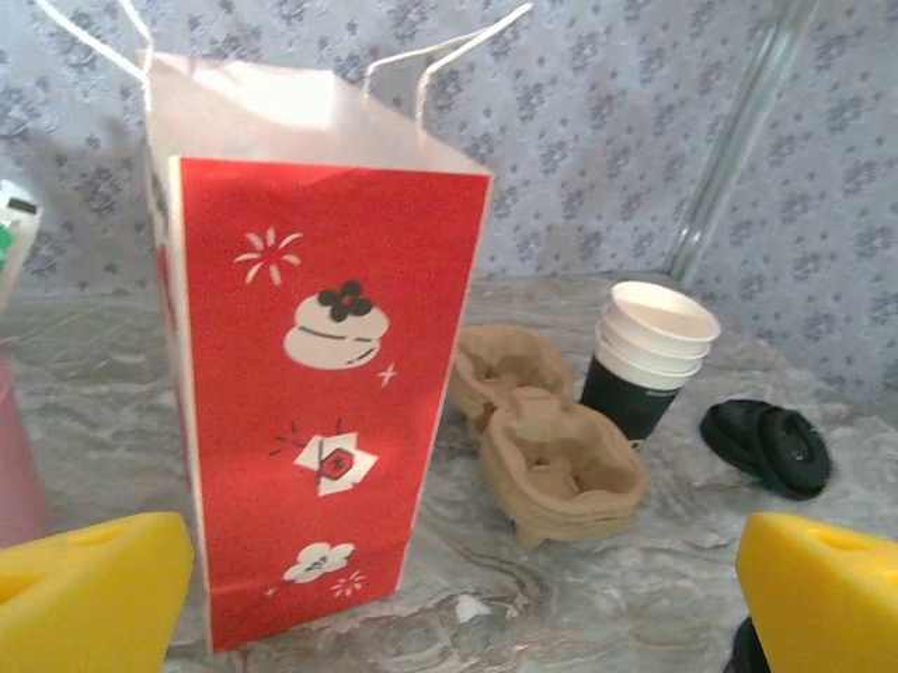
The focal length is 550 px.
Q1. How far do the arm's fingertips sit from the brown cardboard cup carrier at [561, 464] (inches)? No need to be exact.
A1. 14 inches.

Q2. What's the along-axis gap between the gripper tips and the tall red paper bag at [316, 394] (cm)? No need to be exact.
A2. About 13 centimetres, forward only.

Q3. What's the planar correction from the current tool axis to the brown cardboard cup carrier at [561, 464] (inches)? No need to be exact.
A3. The gripper should go 3 inches right and 8 inches down.

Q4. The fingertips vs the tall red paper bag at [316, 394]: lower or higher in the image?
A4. The fingertips are lower in the image.

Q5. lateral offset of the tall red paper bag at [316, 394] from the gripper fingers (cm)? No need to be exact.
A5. 6 centimetres left, more or less.

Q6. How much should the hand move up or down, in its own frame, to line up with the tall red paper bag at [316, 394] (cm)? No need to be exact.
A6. The TCP, moving up or down in the end effector's frame to center on the tall red paper bag at [316, 394], needs to go 5 centimetres down.

